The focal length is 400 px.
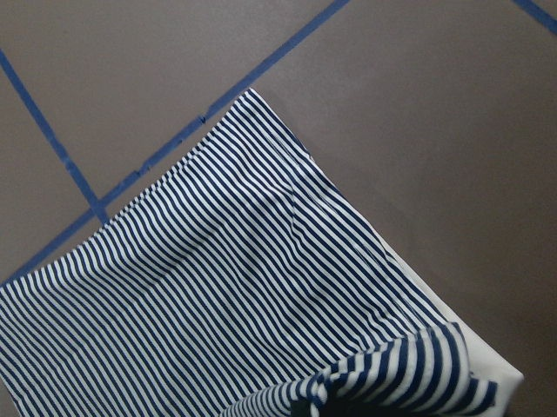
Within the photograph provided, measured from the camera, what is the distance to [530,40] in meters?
0.321

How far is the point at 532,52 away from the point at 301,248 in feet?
0.791

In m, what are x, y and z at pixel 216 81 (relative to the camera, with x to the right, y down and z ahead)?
(-0.059, -0.117, 0.374)

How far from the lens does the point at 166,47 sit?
39.3cm

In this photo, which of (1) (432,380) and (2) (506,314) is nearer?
(1) (432,380)

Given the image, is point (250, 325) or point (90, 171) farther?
point (90, 171)

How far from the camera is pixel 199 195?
13.46 inches

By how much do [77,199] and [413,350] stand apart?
31.7cm

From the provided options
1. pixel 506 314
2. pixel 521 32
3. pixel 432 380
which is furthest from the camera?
pixel 521 32

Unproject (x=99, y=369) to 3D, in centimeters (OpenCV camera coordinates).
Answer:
(-15.0, 13.6, 33.5)

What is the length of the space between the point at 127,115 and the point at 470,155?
0.307 meters

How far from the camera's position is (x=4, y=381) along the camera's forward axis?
0.351m

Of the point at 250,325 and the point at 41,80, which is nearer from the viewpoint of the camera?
the point at 250,325

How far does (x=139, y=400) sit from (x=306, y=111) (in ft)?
0.901

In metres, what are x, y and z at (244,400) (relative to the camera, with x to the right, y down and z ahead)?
(-0.027, 0.145, 0.302)

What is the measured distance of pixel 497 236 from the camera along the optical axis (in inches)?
11.64

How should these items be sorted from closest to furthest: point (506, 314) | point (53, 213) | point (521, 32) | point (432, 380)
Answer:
point (432, 380), point (506, 314), point (521, 32), point (53, 213)

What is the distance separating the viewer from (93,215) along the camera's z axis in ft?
1.219

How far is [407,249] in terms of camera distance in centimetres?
30.6

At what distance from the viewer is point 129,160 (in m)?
0.376

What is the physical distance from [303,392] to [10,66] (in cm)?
44.3

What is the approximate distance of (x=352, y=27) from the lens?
14.01 inches

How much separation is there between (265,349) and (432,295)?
0.132m
